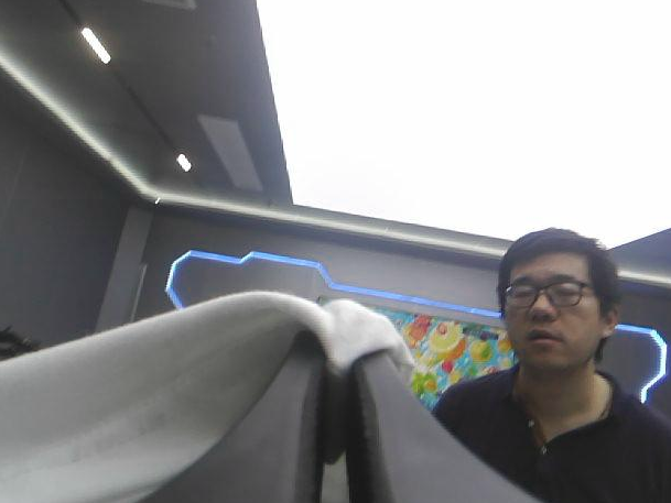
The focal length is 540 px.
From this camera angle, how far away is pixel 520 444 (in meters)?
0.834

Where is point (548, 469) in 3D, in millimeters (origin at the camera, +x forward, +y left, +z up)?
(781, -295, -302)

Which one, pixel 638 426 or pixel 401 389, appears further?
pixel 638 426

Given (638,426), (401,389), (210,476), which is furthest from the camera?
(638,426)

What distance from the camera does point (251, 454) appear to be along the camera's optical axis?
7.4cm

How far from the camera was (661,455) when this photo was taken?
0.727 meters

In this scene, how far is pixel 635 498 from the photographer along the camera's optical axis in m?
0.706

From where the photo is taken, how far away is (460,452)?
0.076 metres

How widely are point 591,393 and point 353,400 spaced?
0.802 m

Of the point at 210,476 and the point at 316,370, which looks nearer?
the point at 210,476

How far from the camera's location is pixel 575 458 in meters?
0.764

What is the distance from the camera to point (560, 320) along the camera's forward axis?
2.469 feet

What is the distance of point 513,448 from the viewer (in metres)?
0.838

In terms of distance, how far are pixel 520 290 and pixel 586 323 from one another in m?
0.093

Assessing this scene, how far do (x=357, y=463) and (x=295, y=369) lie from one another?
0.75 inches

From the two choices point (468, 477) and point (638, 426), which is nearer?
point (468, 477)

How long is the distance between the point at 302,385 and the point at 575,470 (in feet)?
2.584

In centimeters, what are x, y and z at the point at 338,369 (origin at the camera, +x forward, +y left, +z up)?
(10.6, -0.1, -2.3)

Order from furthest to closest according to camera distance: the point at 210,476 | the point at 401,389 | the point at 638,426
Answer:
the point at 638,426
the point at 401,389
the point at 210,476

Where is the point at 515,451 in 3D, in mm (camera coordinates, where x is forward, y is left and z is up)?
(834, -267, -298)

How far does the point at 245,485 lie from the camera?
6.6cm

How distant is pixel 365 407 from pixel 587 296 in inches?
29.21
